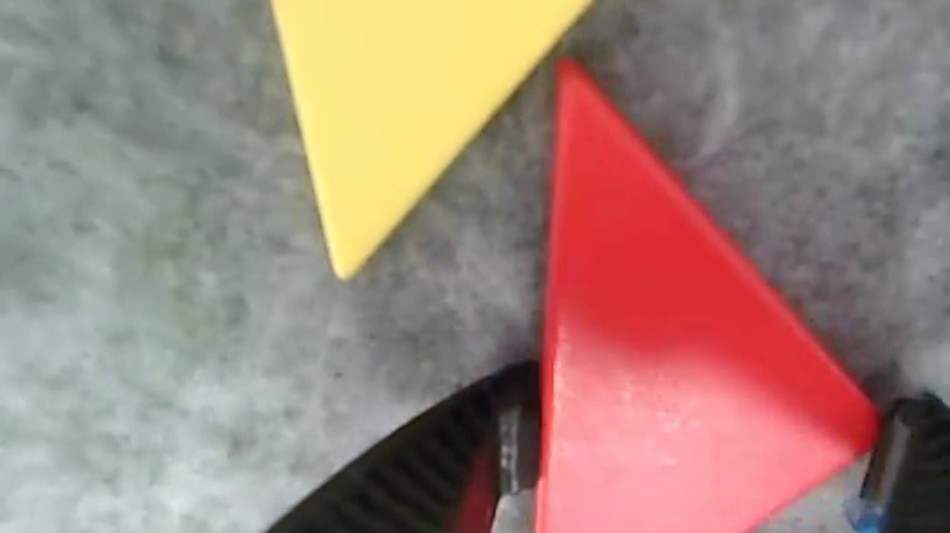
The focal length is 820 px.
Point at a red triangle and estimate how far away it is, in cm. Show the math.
Position in the image: (658, 386)
Edge pixels: (543, 367), (854, 382)
Size in pixels = sqrt((854 - 543)^2 + (382 - 367)^2) = 311 px
Physical size ≈ 4.1 cm
Distance = focal length * physical size / size in pixels = 820 * 4.1 / 311 = 10.8 cm
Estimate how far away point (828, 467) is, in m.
0.114
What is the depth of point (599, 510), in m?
0.118
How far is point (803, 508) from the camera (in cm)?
12.9
